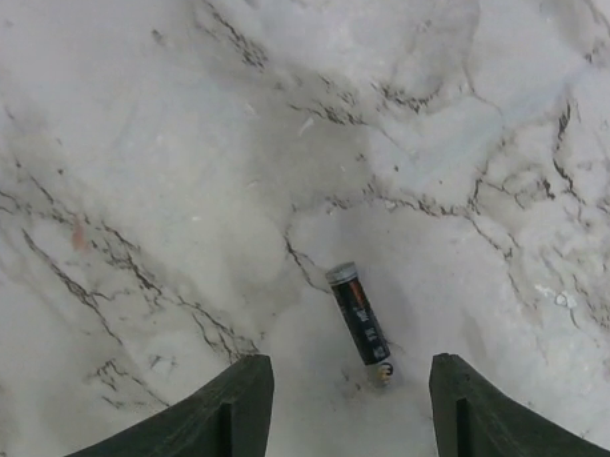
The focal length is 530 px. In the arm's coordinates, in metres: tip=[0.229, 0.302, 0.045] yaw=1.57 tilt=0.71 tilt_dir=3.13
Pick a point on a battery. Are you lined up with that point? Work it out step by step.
Battery: at (344, 280)
Spot straight below the gripper: (353, 346)
Offset right in the image ≈ -0.002 m
Offset up in the image ≈ 0.022 m
Image right, in the arm's axes = (cos(yaw), sin(yaw)) = (cos(1.57), sin(1.57)) = (0.001, 1.000)
Image up, in the arm's axes = (-sin(yaw), cos(yaw)) = (-1.000, 0.001)
Move = offset right * image right + offset up * image up = -0.002 * (0.001, 1.000) + 0.022 * (-1.000, 0.001) = (-0.022, -0.002) m
New position = tip + move = (0.229, 0.302) + (-0.022, -0.002) = (0.207, 0.300) m
Distance to move = sqrt((-0.022)^2 + (-0.002)^2) = 0.022 m
Lined up (within 0.02 m)? 0.022 >= 0.02, so no
